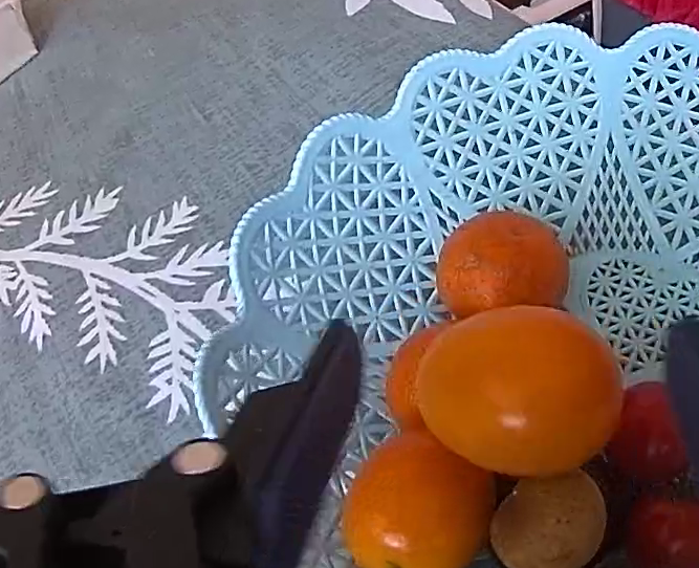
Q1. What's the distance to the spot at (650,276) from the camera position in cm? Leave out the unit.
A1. 19.9

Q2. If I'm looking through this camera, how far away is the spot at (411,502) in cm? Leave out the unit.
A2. 13.7

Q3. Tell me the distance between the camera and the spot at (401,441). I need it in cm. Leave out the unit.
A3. 15.0

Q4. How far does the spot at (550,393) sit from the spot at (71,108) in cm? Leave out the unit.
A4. 28.9

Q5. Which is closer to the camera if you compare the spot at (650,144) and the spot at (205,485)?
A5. spot at (205,485)

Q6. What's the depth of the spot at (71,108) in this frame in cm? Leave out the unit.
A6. 31.1

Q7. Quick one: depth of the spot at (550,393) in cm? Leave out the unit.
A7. 11.6

